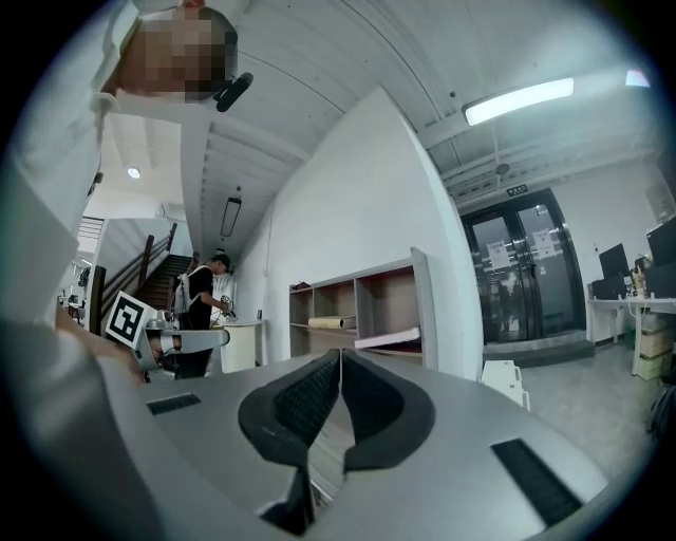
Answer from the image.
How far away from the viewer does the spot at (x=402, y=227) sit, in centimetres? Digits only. 64.9
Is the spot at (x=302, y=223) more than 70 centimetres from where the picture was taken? Yep
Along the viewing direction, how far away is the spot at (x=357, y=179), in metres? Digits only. 0.908
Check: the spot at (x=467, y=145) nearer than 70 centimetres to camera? Nope
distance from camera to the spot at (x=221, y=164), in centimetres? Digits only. 152.4
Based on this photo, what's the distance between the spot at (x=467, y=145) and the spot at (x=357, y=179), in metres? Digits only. 1.799
